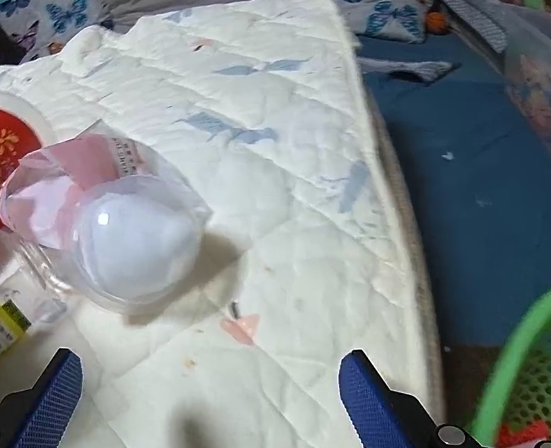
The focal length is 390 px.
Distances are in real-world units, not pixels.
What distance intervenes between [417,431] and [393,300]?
0.105 meters

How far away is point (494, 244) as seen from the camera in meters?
0.569

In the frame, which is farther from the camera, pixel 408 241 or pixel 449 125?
pixel 449 125

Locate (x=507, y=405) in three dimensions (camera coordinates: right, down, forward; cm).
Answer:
(12.7, 9.0, 16.2)

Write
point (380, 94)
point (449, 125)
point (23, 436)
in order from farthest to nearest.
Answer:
point (380, 94) → point (449, 125) → point (23, 436)

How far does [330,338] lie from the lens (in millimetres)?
164

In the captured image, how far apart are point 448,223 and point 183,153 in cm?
49.4

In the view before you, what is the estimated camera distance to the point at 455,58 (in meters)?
1.050

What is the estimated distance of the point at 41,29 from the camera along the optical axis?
1.325 metres

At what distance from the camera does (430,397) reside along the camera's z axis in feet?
0.465

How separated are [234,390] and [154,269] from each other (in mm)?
64

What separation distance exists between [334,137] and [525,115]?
0.807 m

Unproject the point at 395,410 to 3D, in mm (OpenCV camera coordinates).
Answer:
(30, 43, 82)

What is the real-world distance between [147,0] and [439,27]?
1.105 metres

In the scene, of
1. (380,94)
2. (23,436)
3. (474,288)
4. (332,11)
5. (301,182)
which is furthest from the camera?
(380,94)

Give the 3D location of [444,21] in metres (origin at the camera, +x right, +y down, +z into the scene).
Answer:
(0.653, -0.746, 1.203)

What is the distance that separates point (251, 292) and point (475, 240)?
0.522 metres

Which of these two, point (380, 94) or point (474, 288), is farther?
point (380, 94)

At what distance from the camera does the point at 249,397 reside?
5.83 inches

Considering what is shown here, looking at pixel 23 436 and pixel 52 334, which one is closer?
pixel 23 436

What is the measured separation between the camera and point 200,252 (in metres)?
0.203

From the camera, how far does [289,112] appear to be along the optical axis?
0.954 feet

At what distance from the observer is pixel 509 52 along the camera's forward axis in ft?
2.617
